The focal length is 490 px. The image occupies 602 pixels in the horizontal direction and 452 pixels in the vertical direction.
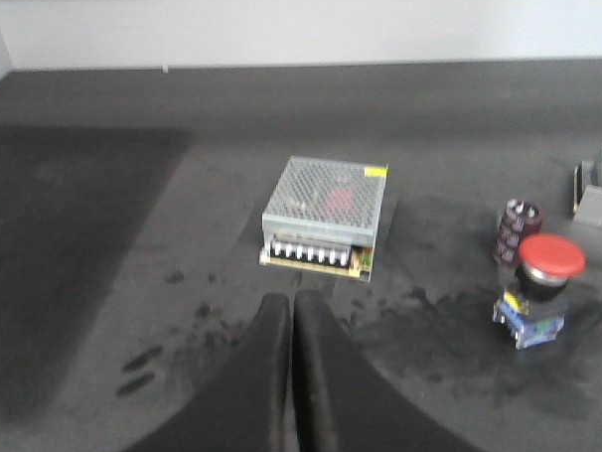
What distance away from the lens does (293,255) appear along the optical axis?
1.367ft

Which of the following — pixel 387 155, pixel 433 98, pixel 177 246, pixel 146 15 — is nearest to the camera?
pixel 177 246

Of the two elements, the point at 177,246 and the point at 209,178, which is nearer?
the point at 177,246

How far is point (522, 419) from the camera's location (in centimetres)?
31.5

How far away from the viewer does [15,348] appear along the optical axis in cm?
35.8

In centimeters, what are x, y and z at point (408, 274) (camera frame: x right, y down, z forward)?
(9.1, 4.1, 41.8)

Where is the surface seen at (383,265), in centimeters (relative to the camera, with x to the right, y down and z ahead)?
(7.2, 3.4, 42.7)

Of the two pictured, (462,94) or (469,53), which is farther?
(469,53)

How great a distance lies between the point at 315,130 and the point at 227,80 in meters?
0.221

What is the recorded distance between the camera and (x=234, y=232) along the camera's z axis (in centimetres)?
46.2

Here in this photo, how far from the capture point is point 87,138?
2.017 feet

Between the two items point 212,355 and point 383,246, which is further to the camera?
point 383,246

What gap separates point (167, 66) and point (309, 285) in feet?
1.894

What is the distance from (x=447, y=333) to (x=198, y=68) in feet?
2.079

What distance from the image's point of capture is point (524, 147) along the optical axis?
595mm

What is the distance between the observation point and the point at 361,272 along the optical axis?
41.6 cm

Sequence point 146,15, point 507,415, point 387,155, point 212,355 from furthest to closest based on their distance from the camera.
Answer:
point 146,15 → point 387,155 → point 212,355 → point 507,415

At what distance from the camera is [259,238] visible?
455mm

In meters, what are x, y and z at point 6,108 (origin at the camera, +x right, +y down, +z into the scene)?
(-0.419, -0.167, 0.691)

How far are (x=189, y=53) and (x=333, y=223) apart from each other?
21.32 inches

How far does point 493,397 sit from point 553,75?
63.5 centimetres

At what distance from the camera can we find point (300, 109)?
0.683m

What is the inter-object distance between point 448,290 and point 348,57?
55.1cm
